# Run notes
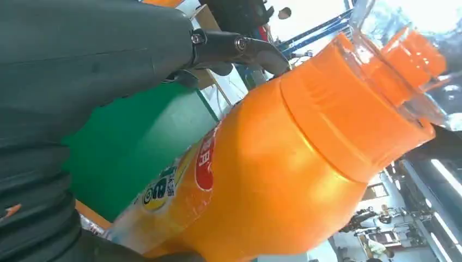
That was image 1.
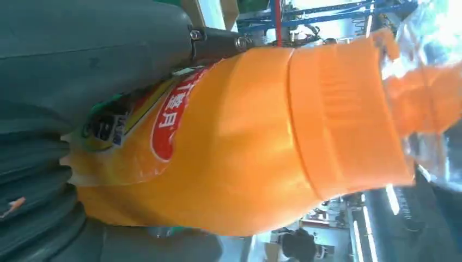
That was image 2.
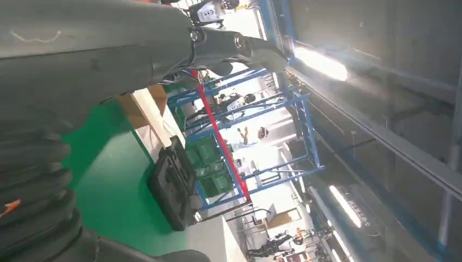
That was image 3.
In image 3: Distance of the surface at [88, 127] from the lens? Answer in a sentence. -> The distance from the camera to the surface at [88, 127] is 617 millimeters.
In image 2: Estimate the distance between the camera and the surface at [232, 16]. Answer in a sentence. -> The surface at [232, 16] has a depth from the camera of 871 millimeters.
